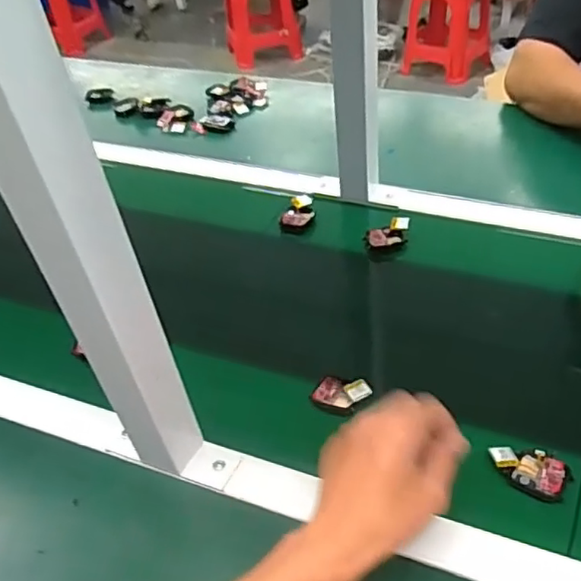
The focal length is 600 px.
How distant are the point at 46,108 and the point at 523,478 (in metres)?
0.398

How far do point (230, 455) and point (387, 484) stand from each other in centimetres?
18.1

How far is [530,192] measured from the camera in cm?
82.5

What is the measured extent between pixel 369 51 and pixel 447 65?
226.3cm

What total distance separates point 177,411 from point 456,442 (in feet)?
0.709

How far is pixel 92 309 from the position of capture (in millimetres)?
381

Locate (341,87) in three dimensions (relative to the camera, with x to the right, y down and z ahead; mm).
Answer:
(60, -216, 708)

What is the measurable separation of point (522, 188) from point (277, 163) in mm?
348

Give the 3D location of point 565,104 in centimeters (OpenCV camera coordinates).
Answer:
(37.0, -24.1, 82.7)

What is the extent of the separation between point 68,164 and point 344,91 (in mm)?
439

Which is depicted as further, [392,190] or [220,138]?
[220,138]

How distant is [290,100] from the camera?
1.036m

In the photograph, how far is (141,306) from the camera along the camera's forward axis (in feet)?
1.348

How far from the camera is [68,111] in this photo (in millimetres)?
331

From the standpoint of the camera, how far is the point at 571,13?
91.0 cm

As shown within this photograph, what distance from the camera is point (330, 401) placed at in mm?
536

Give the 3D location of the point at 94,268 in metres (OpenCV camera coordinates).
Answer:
(-0.111, -0.009, 0.366)

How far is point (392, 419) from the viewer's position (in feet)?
1.285

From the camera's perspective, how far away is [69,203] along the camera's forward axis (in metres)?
0.341
